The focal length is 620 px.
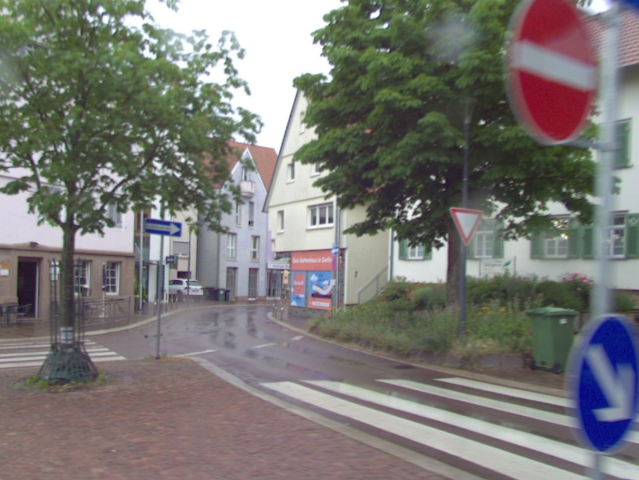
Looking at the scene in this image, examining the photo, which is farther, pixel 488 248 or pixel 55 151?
pixel 488 248

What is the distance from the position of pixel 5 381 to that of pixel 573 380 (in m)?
9.10

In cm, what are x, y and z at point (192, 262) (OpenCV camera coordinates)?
(-1074, 184, 5134)

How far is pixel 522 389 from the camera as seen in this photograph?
9.50 meters

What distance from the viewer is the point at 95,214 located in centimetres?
798

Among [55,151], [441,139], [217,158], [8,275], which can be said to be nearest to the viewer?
[55,151]

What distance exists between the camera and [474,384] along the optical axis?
1132cm

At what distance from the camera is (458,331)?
12.3 metres

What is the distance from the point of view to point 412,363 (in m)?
13.0

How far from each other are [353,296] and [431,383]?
1583 centimetres

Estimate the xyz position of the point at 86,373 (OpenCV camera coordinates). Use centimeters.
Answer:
(-356, 198, 901)

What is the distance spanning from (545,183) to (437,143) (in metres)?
2.47

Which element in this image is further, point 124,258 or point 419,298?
point 124,258

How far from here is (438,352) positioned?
12.4 meters

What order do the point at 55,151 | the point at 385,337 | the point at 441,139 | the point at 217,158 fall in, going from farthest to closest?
the point at 385,337 > the point at 441,139 > the point at 217,158 > the point at 55,151

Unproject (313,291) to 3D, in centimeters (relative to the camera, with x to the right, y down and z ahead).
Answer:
(-32, 249, 3054)

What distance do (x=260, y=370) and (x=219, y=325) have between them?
131ft

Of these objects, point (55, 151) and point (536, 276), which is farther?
point (536, 276)

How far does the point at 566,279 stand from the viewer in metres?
18.3

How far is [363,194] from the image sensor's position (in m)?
16.0

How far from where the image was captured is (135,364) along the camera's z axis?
11.9 m

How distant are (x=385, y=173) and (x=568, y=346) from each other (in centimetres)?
506

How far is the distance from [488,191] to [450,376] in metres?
5.54
